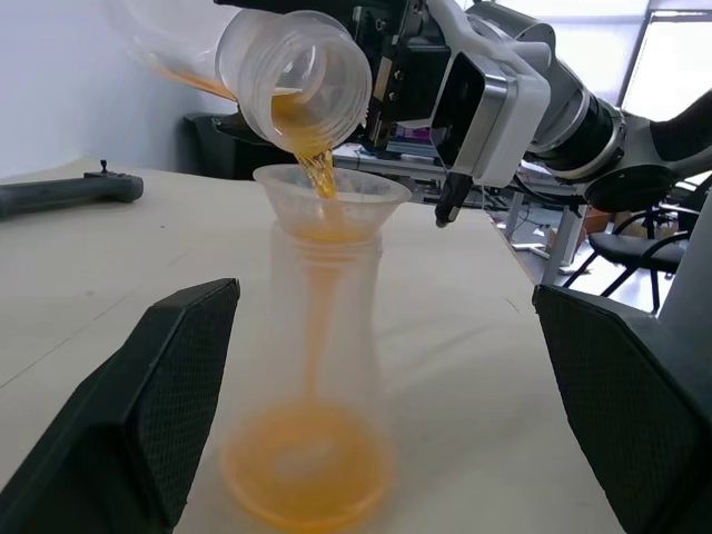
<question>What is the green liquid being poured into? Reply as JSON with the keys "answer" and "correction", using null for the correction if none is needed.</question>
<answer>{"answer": "a funnel-shaped piece on top of a clear bottle", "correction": "the liquid is orange, not green"}</answer>
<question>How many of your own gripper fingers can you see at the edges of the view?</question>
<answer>I can see two of my gripper fingers.</answer>
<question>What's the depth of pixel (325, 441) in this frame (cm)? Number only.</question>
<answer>23.3</answer>
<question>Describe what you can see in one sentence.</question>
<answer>A robot arm is tipping a clear container so that orange liquid pours through a funnel-shaped top into a clear bottle on a pale table, with my dark gripper fingers on either side.</answer>
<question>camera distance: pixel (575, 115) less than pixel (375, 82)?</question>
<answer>No</answer>
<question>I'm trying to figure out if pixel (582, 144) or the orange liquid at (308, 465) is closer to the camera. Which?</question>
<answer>orange liquid at (308, 465)</answer>
